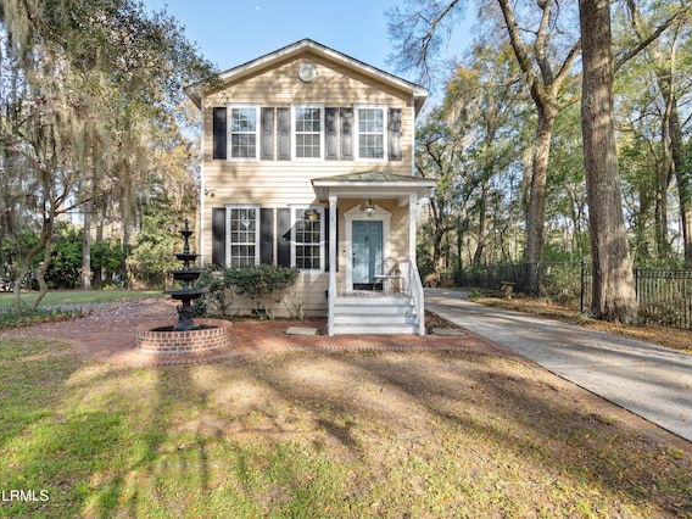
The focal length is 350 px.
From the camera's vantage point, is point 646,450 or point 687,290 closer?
point 646,450

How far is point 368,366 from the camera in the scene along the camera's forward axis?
205 inches

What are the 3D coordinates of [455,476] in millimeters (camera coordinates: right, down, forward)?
(793, 1582, 2556)

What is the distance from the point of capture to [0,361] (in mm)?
5209

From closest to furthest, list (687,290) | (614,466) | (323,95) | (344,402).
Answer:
(614,466), (344,402), (687,290), (323,95)

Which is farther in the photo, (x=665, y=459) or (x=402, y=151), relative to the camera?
(x=402, y=151)

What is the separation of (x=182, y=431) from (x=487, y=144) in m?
23.6

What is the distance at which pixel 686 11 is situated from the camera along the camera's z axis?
888 centimetres

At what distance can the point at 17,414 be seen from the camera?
3446 mm

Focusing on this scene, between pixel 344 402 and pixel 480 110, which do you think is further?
pixel 480 110

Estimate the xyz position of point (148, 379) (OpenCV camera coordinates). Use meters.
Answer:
(-2.58, 1.56, 4.55)

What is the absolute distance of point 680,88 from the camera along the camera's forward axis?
13081 millimetres

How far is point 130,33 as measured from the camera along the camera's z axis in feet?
20.7

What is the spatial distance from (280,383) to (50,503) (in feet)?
7.92

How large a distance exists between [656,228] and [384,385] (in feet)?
54.9

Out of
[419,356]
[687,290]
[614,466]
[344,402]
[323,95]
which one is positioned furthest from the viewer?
[323,95]

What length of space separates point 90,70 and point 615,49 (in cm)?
1627

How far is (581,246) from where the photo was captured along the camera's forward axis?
19.9 metres

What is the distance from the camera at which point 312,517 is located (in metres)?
2.17

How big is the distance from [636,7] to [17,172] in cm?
1781

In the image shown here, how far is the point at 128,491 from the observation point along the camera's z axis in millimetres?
2398

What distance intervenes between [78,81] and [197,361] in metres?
4.83

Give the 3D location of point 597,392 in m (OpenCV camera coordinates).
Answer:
(2.95, 1.56, 4.13)
